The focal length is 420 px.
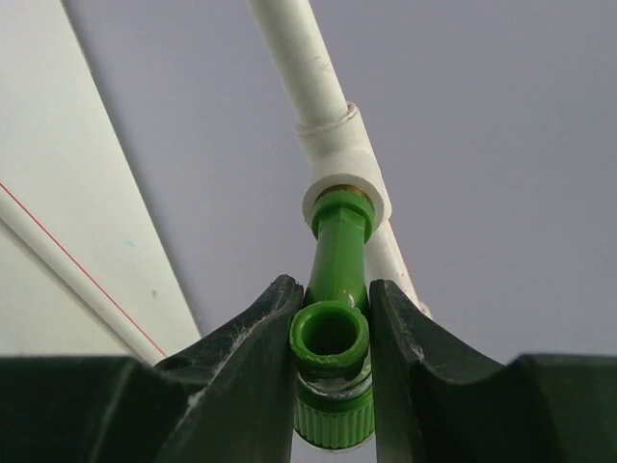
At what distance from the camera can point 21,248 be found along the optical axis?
467mm

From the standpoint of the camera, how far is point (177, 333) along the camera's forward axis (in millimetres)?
674

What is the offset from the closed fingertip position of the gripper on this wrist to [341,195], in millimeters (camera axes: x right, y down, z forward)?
(4, -33, 25)

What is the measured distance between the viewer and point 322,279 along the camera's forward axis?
0.135 meters

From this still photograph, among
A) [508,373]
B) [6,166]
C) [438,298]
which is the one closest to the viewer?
[508,373]

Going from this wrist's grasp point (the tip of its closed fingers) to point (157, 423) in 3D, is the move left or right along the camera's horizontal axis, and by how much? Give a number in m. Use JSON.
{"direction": "left", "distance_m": 0.024}

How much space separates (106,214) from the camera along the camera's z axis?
0.606 m

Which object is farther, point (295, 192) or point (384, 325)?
point (295, 192)

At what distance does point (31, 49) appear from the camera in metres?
0.573

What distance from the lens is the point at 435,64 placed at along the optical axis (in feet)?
1.926

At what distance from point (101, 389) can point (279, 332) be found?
6.5 cm

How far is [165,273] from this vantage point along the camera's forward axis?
2.285 ft

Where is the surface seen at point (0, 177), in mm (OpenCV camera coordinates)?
(-328, -57, 468)

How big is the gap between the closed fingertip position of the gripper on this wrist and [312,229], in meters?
0.033

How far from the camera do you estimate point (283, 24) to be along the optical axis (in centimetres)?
17.3

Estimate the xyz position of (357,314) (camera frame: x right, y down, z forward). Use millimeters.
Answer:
(13, 22, 110)

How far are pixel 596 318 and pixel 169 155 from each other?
28.43 inches

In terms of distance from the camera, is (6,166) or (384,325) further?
(6,166)

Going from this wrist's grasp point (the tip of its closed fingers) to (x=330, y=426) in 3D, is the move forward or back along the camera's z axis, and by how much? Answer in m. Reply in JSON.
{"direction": "back", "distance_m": 0.032}

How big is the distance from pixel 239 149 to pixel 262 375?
2.072 feet

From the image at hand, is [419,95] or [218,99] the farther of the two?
[218,99]

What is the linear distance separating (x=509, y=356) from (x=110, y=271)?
2.001 ft

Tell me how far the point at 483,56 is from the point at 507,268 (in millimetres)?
316

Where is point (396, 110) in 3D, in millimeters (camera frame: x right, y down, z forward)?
(132, -181, 611)

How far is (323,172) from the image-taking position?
185mm

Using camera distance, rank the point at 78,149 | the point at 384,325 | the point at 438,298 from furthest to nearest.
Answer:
the point at 438,298 > the point at 78,149 > the point at 384,325

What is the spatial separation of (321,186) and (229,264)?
1.798 feet
